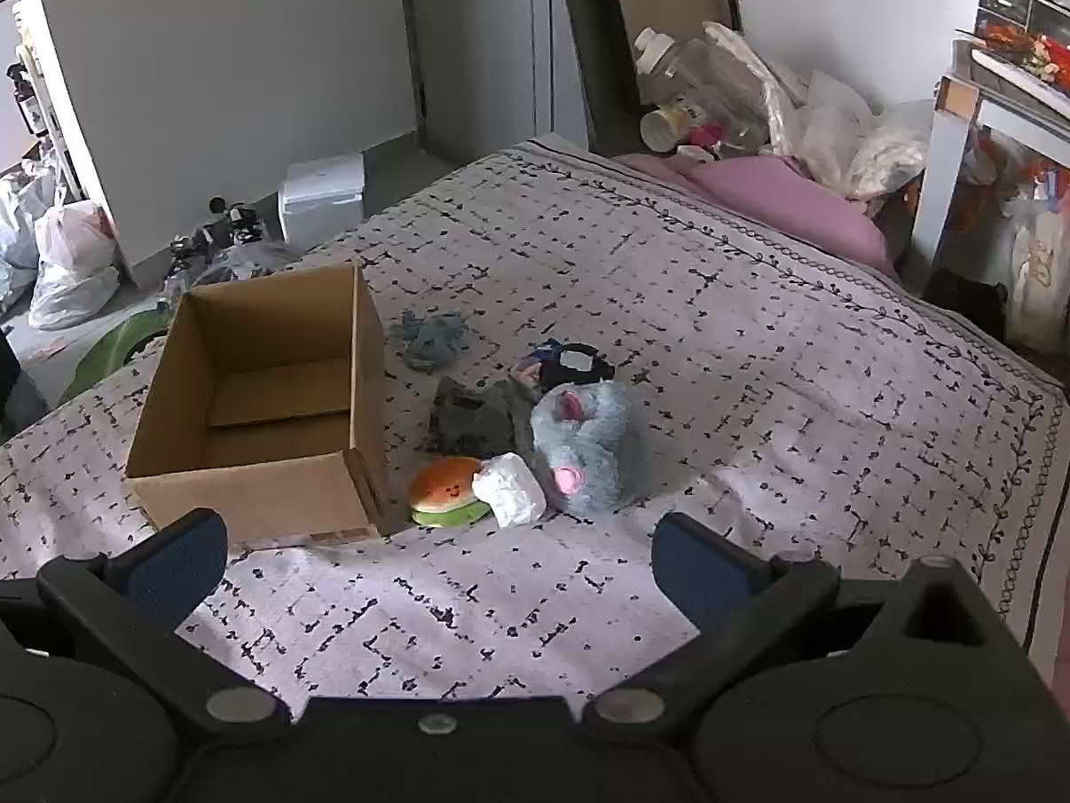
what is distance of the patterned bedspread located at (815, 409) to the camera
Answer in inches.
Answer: About 18.2 inches
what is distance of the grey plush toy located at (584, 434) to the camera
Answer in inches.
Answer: About 15.7 inches
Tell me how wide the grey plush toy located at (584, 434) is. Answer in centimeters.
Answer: About 6.3 centimeters
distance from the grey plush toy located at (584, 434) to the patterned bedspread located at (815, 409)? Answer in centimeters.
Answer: About 21.9 centimeters
